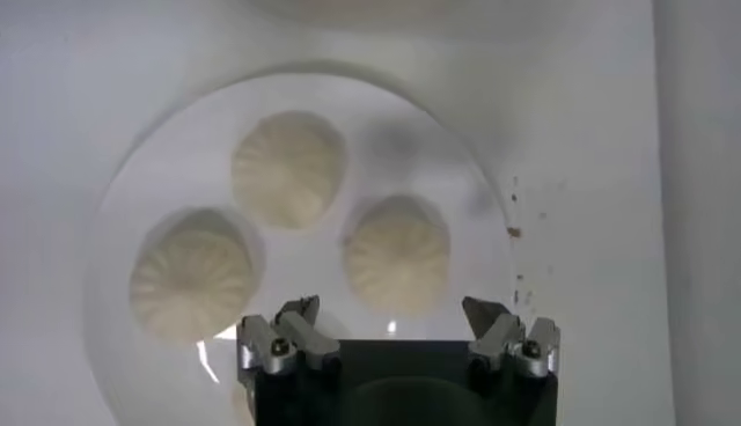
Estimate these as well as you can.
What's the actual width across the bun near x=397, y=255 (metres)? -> Close to 0.088 m.
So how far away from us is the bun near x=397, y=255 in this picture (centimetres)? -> Maybe 30.9 cm.
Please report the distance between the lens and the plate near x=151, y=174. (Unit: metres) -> I'd say 0.273 m.
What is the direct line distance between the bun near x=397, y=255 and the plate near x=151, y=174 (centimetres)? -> Best guess: 19.5 cm.
